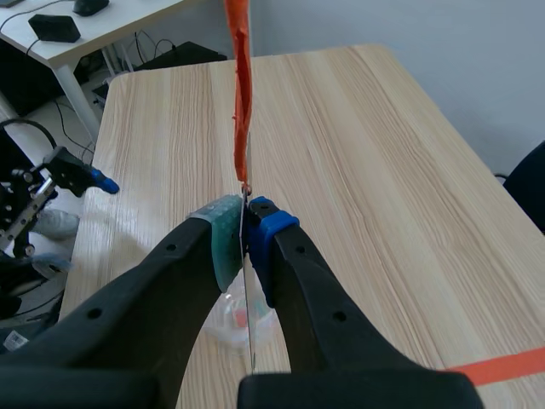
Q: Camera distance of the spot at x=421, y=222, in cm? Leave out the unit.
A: 44.0
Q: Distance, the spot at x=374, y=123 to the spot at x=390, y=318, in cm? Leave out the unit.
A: 33.7
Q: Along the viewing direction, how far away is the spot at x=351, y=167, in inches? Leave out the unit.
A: 20.0
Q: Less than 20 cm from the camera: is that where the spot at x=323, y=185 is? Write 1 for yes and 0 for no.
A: 0
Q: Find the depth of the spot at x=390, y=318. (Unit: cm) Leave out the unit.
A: 36.3
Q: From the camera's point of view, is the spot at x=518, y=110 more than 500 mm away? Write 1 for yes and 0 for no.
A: 1
